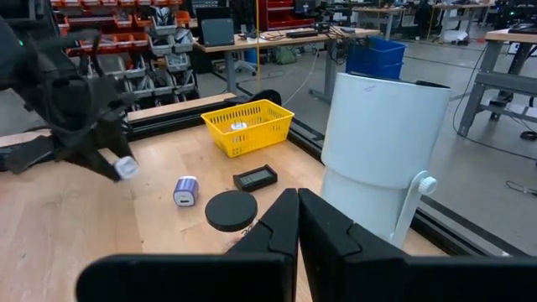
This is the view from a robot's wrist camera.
How wide is the charger seen at (126,168), for grasping purposes? Tell me briefly.
I'd say 3.1 centimeters.
Checking: how far is the charger seen at (126,168) from my camera right now? Tell me briefly.
It's roughly 39.2 centimeters from the lens.
